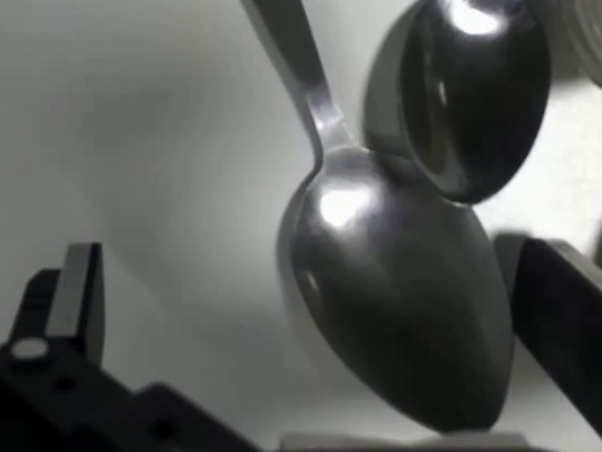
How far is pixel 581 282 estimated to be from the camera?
5.79 inches

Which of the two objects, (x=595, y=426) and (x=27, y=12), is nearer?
(x=595, y=426)

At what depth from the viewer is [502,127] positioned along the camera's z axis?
0.162 meters

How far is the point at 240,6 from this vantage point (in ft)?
0.553

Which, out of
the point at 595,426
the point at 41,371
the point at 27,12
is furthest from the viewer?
the point at 27,12

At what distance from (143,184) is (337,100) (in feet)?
0.147

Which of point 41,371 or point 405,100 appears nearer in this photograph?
point 41,371

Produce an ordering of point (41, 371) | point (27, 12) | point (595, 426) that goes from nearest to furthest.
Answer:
point (41, 371)
point (595, 426)
point (27, 12)

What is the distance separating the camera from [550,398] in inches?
7.14

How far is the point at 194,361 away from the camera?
6.93 inches

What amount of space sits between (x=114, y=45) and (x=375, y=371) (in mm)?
87

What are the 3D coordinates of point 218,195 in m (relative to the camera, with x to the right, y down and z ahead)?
(-0.018, -0.007, 0.172)

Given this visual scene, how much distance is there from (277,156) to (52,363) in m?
0.078

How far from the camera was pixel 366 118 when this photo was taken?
0.173m

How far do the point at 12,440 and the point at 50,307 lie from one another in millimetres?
26

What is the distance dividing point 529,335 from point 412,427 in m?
0.033

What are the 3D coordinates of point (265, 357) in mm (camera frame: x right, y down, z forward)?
(-8, 28, 177)

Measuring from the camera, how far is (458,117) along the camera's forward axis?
0.161 metres

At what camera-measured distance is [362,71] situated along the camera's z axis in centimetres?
17.2

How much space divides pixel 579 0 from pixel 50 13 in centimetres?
10.5

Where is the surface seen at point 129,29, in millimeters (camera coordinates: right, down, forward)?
(-36, -42, 167)

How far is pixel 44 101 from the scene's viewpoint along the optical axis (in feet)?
0.550

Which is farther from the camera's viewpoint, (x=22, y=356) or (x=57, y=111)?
(x=57, y=111)
